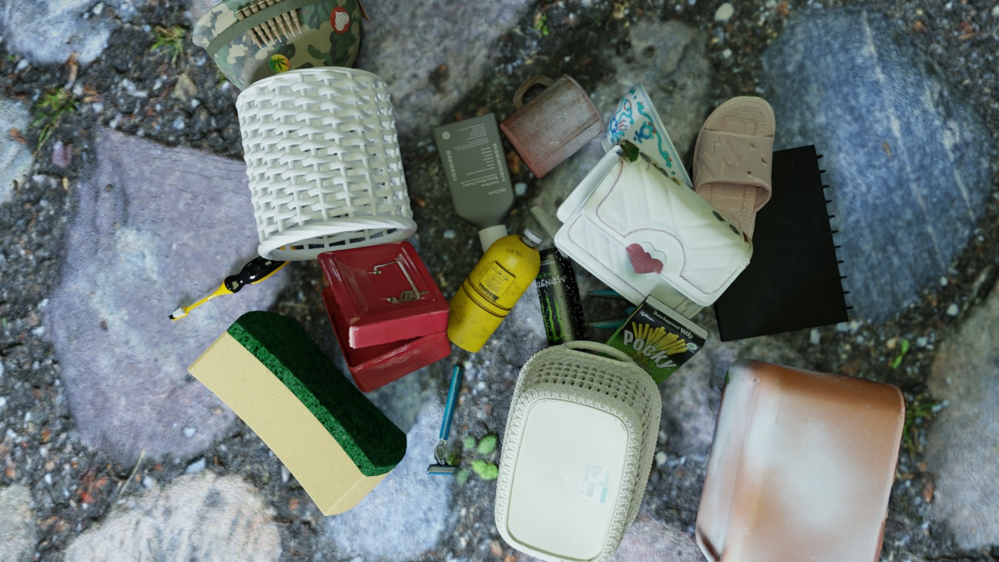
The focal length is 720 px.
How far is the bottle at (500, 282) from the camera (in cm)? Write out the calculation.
Edges: (535, 233), (451, 343)
Physical size ≈ 17.3 cm
Apparent size = √((535 - 451)² + (343 - 233)²) = 138 px
Depth = focal length · physical size / apparent size = 720 · 17.3 / 138 = 90.3 cm
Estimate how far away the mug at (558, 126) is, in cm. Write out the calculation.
Edges: (511, 144), (584, 90)
Physical size ≈ 11.7 cm
Apparent size = √((584 - 511)² + (144 - 90)²) = 91 px
Depth = focal length · physical size / apparent size = 720 · 11.7 / 91 = 92.6 cm
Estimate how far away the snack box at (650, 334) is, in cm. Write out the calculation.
Edges: (632, 312), (690, 358)
Physical size ≈ 9.0 cm
Apparent size = √((690 - 632)² + (358 - 312)²) = 74 px
Depth = focal length · physical size / apparent size = 720 · 9.0 / 74 = 87.6 cm
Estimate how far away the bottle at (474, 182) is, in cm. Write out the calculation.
Edges: (451, 122), (485, 251)
Physical size ≈ 17.4 cm
Apparent size = √((485 - 451)² + (251 - 122)²) = 133 px
Depth = focal length · physical size / apparent size = 720 · 17.4 / 133 = 94.2 cm
